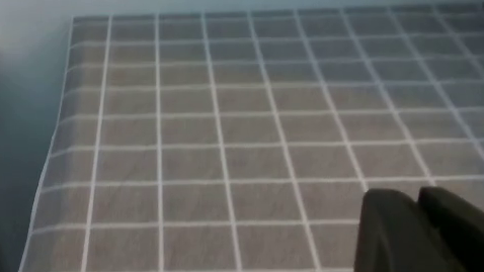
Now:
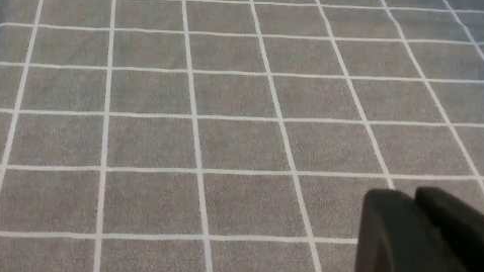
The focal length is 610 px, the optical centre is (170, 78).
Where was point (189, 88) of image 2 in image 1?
[227, 198]
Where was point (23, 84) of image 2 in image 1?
[90, 203]
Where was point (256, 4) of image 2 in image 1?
[280, 115]
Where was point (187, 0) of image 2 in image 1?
[220, 115]
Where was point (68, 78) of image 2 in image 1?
[126, 195]
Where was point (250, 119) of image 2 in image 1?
[280, 224]
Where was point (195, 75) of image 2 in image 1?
[231, 185]
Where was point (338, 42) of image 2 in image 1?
[353, 147]
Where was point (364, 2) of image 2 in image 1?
[373, 106]
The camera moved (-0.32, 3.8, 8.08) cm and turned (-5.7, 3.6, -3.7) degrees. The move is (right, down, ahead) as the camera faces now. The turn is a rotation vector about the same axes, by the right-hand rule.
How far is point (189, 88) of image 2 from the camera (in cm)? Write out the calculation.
In image 1: (227, 198)
Lens distortion: small
With the camera's turn undone = (227, 198) rotated by (5.7, -3.6, 3.7) degrees = (182, 138)
Disparity in y = 138 − 88 = 50 px
Pixels from centre = 138 − 78 = 60 px
Depth = (focal length × move down − pixels from centre × move ahead) / disparity = (610 × 3.8 − 60 × 8.08) / 50 = (2318 − 484.8) / 50 = 1833.2 / 50 = 36.7 cm
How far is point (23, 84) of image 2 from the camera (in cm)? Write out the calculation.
In image 1: (90, 203)
Lens distortion: small
With the camera's turn undone = (90, 203) rotated by (5.7, -3.6, 3.7) degrees = (46, 135)
Disparity in y = 135 − 84 = 51 px
Pixels from centre = 135 − 78 = 57 px
Depth = (focal length × move down − pixels from centre × move ahead) / disparity = (610 × 3.8 − 57 × 8.08) / 51 = (2318 − 460.56) / 51 = 1857.44 / 51 = 36.4 cm
